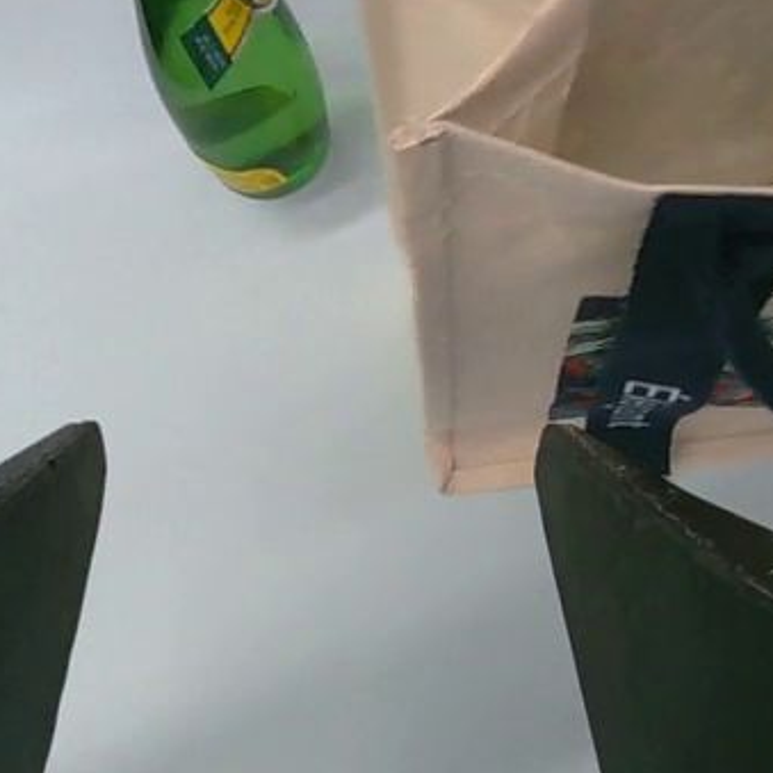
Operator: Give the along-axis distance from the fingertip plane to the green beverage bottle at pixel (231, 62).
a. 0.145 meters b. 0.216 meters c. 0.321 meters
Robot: b
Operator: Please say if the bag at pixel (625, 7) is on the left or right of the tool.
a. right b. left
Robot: a
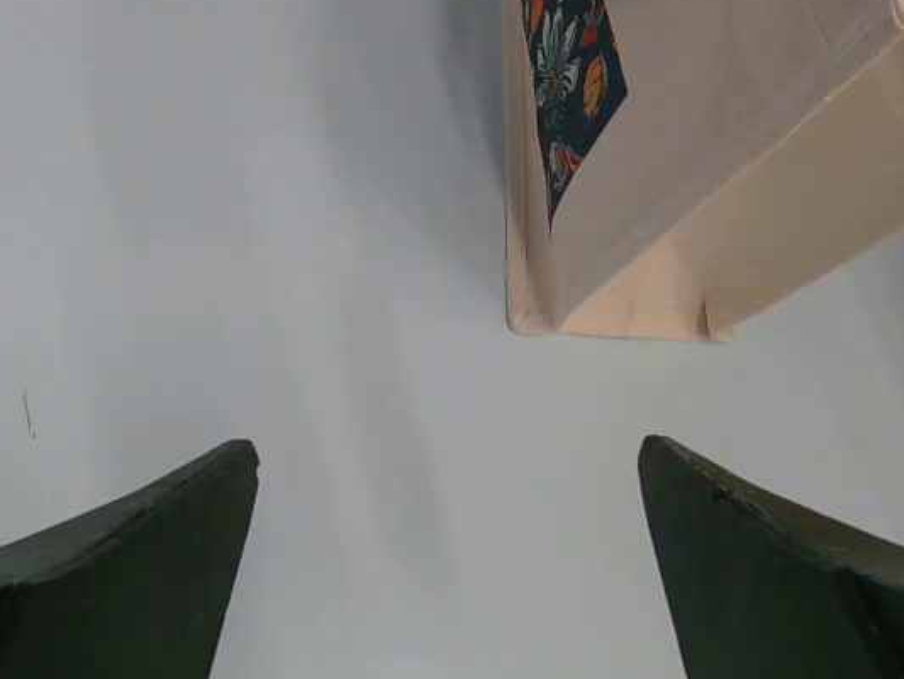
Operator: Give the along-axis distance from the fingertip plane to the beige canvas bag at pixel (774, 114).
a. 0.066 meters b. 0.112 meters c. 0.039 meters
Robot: b
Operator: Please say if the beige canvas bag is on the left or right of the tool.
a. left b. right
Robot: b
